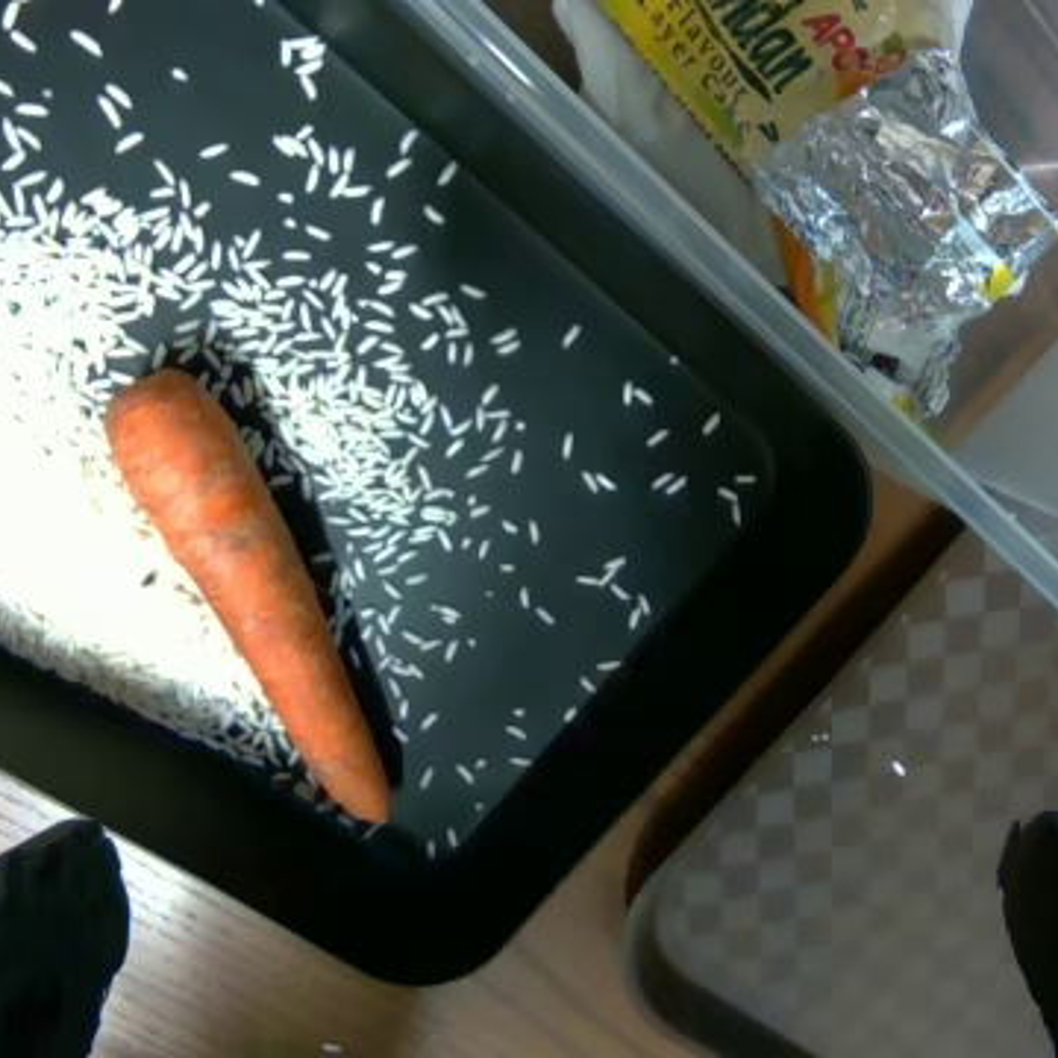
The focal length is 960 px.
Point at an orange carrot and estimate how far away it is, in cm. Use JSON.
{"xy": [186, 468], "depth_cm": 21.9}
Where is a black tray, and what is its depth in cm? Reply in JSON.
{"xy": [415, 915], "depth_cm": 28.3}
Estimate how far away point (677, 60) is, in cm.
21.9
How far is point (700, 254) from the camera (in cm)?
15.9
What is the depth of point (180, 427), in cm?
21.8
